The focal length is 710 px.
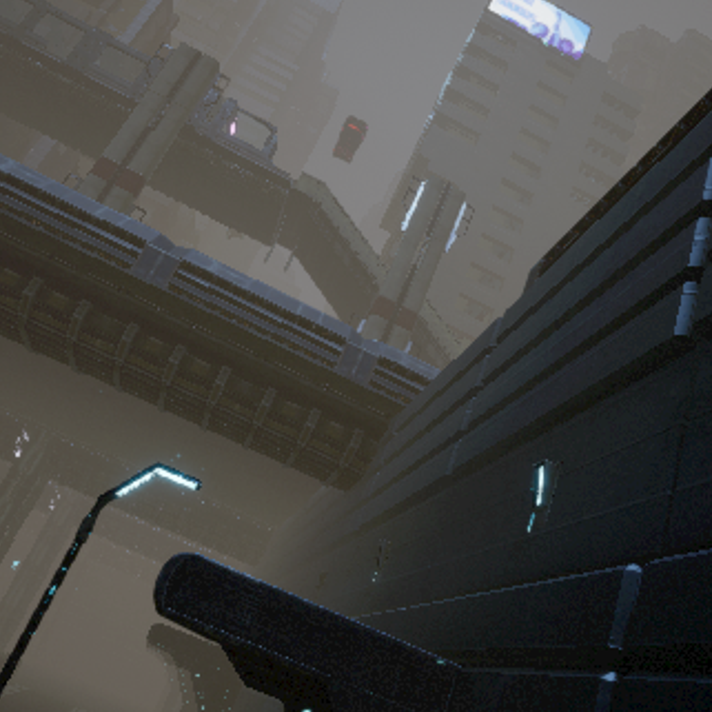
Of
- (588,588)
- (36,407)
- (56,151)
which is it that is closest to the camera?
(588,588)

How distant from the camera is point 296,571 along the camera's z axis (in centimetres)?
2507

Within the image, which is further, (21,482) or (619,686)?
(21,482)

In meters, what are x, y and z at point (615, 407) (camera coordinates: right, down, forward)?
(2.98, 0.61, 8.06)

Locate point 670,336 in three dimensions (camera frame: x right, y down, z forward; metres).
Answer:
(3.21, -0.18, 7.19)

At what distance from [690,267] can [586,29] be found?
2778 inches

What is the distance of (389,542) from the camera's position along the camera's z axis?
1456 centimetres

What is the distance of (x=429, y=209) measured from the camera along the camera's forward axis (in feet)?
121

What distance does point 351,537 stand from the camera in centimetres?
1823

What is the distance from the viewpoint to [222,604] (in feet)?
24.9

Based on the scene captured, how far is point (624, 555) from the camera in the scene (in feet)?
21.2

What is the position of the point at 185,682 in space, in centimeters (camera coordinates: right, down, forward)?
(-836, 1609, 3385)

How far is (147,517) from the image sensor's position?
123 ft

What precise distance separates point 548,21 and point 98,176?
5144 centimetres

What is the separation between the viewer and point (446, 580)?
1051 centimetres

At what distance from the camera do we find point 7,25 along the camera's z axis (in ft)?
121

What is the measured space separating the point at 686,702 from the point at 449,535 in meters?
6.87

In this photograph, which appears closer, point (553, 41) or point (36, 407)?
point (36, 407)

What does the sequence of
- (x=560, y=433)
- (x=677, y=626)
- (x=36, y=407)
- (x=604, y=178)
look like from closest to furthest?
(x=677, y=626) → (x=560, y=433) → (x=36, y=407) → (x=604, y=178)

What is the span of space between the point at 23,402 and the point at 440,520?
27559 millimetres

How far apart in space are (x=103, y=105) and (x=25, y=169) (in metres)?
18.8

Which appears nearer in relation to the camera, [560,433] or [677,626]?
[677,626]

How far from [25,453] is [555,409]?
111 feet
